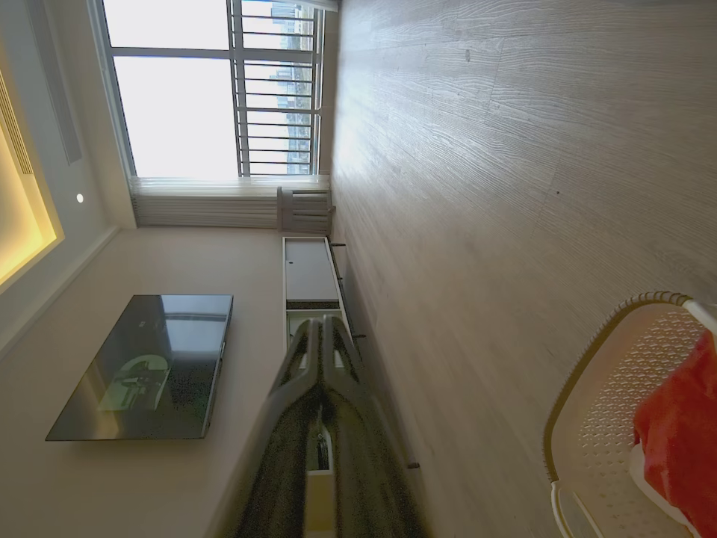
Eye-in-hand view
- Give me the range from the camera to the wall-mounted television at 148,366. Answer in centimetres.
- Around 191.2 cm.
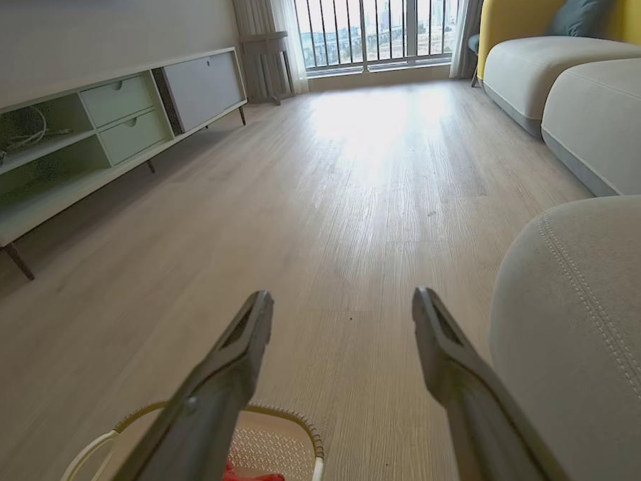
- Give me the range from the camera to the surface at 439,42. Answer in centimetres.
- Around 340.4 cm.
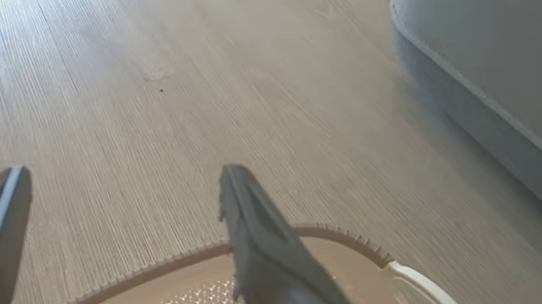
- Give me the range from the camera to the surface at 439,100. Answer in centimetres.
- Around 63.4 cm.
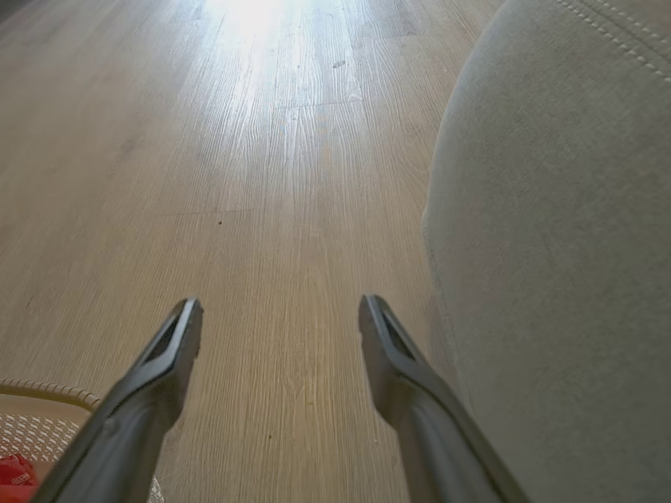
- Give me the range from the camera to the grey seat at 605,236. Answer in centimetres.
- Around 16.6 cm.
